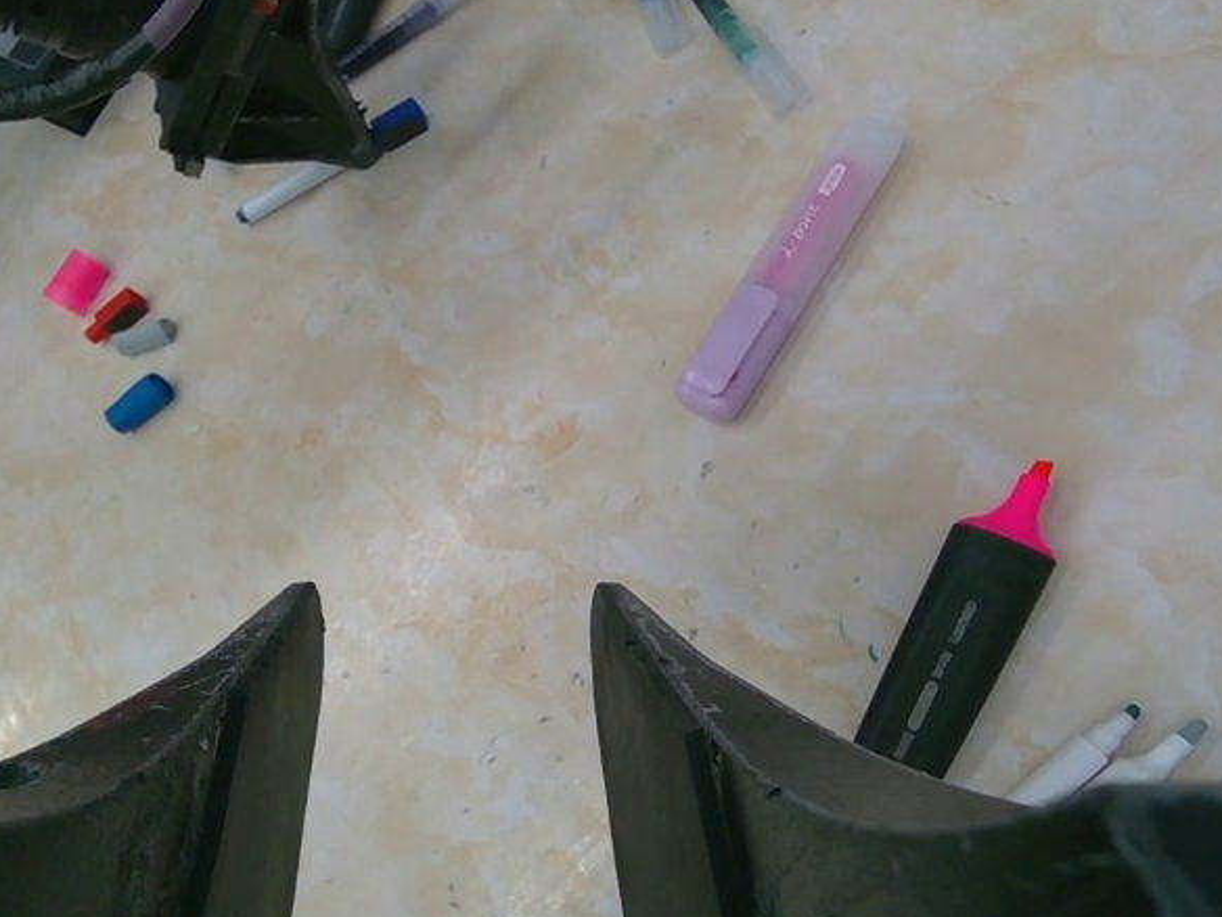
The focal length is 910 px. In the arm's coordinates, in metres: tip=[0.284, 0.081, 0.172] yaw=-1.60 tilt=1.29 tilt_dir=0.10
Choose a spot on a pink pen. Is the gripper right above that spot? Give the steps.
Pink pen: pixel (756, 323)
Where the gripper would land: (671, 724)
Error right in the image ≈ 0.043 m
Error up in the image ≈ 0.125 m
Image right, in the arm's axes = (cos(yaw), sin(yaw)) = (cos(-1.60), sin(-1.60)) = (-0.029, -1.000)
Image up, in the arm's axes = (-sin(yaw), cos(yaw)) = (1.000, -0.029)
Move = error right · image right + error up · image up = 0.043 · (-0.029, -1.000) + 0.125 · (1.000, -0.029) = (0.124, -0.047) m
Goal = tip + move = (0.284, 0.081) + (0.124, -0.047) = (0.408, 0.034) m
Distance to move = √(0.124² + (-0.047)²) = 0.133 m
Lined up (within 0.02 m)? 0.133 ≥ 0.02, so no
